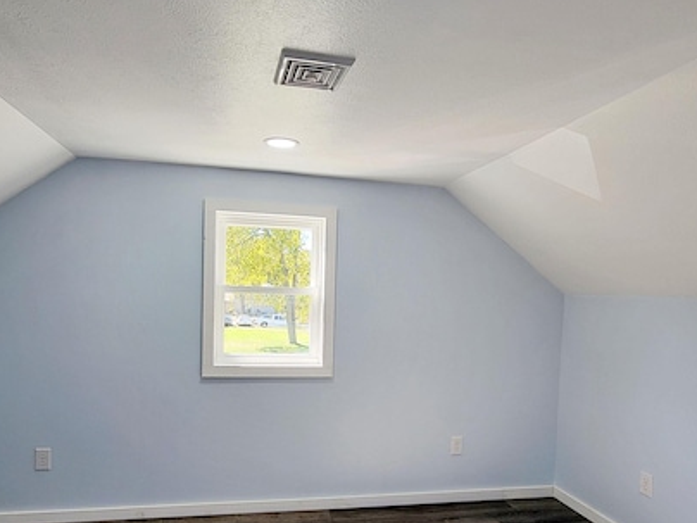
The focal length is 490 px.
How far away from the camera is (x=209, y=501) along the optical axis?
2.86m

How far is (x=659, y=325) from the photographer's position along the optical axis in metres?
2.75

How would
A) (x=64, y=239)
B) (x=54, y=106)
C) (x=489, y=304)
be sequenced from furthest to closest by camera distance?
(x=489, y=304), (x=64, y=239), (x=54, y=106)

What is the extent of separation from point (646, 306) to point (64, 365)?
3.30 metres

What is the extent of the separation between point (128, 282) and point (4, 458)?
120cm

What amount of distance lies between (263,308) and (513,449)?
196 cm

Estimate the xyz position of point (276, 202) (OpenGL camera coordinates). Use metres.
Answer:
(-0.44, 0.35, -3.00)

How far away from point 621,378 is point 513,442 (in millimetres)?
831

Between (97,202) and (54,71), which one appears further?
(97,202)

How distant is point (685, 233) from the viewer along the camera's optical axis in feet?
7.04

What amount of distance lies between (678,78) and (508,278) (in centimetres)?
193

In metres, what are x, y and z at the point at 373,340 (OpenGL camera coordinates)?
(0.15, -0.52, -3.14)

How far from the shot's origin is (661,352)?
273 centimetres

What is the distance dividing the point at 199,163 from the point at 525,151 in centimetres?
174

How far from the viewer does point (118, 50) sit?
1503mm

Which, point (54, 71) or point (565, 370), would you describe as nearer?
point (54, 71)

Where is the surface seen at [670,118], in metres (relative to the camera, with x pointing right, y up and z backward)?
(1.05, 0.46, -1.71)

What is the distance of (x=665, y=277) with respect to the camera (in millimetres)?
2540

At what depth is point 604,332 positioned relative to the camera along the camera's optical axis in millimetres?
3130

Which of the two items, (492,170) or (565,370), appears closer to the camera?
(492,170)

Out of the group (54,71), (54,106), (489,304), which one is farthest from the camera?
(489,304)

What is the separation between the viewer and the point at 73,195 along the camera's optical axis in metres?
2.73

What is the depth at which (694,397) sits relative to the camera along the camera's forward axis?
2.53 metres
